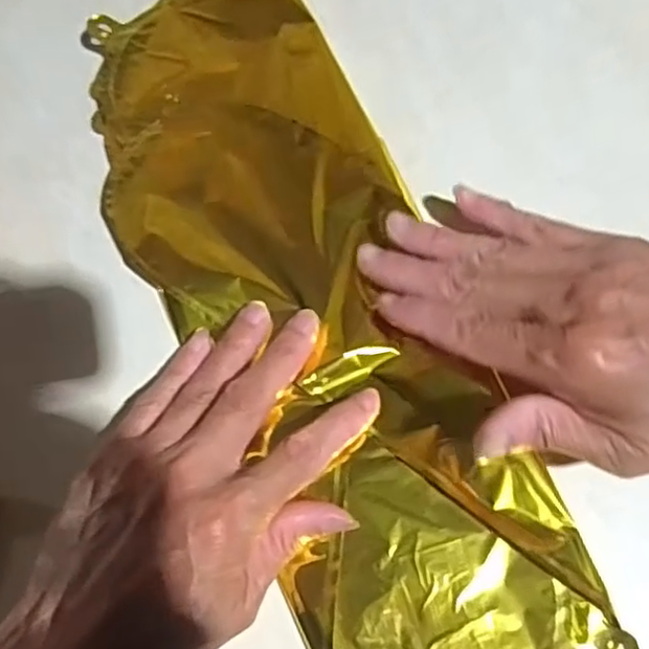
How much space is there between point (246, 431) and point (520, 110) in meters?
0.224

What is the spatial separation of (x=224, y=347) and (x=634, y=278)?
6.86 inches

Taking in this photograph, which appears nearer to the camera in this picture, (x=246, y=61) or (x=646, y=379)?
(x=646, y=379)

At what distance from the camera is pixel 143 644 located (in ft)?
0.801

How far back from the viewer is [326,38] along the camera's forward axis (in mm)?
373

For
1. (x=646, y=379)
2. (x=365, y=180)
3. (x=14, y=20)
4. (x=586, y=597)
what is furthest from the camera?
(x=14, y=20)

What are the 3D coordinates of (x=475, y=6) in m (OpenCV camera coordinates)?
(0.082, -0.172, 0.389)

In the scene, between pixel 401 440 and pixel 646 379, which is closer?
pixel 646 379

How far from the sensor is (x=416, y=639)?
27.9 cm

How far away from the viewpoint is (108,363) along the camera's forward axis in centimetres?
32.4

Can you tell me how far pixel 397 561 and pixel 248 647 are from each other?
0.074m

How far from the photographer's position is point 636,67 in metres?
0.379

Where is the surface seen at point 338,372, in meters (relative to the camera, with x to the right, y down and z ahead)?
(0.007, 0.023, 0.319)

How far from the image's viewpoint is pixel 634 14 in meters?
0.389

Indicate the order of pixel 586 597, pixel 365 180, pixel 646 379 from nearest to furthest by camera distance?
pixel 646 379 < pixel 586 597 < pixel 365 180

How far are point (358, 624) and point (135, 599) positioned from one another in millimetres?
96

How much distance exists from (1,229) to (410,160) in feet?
0.688

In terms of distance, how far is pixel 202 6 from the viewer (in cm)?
37.6

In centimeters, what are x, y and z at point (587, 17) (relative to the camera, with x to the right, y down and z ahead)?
(14.2, -16.5, 38.7)

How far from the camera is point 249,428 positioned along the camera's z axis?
0.932 ft

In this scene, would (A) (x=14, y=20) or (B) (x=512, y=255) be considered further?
(A) (x=14, y=20)

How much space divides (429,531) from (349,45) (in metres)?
0.253

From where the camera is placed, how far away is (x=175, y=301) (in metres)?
0.331
